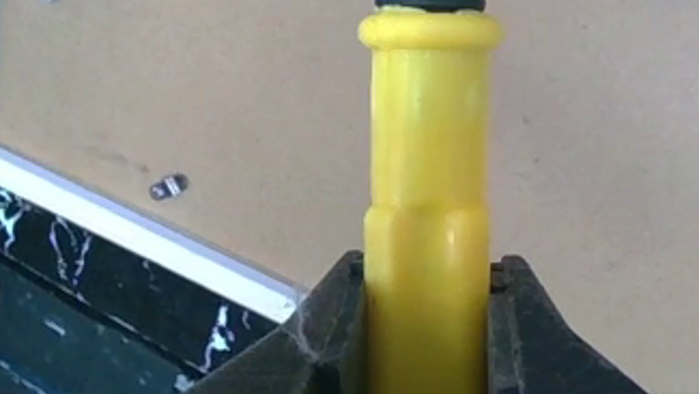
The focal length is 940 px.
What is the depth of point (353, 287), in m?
0.12
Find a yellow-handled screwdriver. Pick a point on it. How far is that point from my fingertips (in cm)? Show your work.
Where the fingertips would meet: at (431, 273), depth: about 14.9 cm
Yellow-handled screwdriver: at (431, 33), depth: about 11.7 cm
Ahead = object depth - fingertip depth = 11.7 - 14.9 = -3.2 cm
Right of the fingertips: about 0.2 cm
Down from the fingertips: about -3.4 cm
Total distance = sqrt(ahead^2 + right^2 + down^2) = sqrt((-3.2)^2 + 0.2^2 + (-3.4)^2) = 4.7 cm
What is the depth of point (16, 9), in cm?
39.7
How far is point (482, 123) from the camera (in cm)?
12.5
